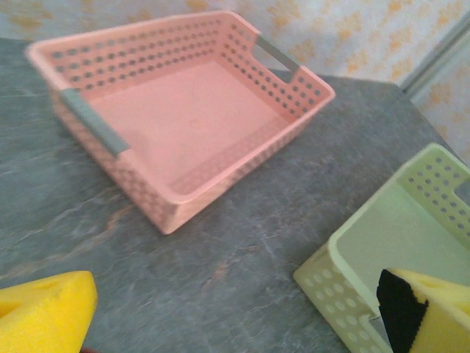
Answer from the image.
Question: Pushing the green basket at (412, 227) rightward: does that bring it nearer the image centre?
Answer: no

Question: If this photo were mirrored side-to-side, on which side of centre would the grey strip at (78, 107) be: right or left?
Answer: right

Question: When the gripper slides sideways to push the grey strip, which side of the gripper trails, left or right, from the camera's view?
Answer: right

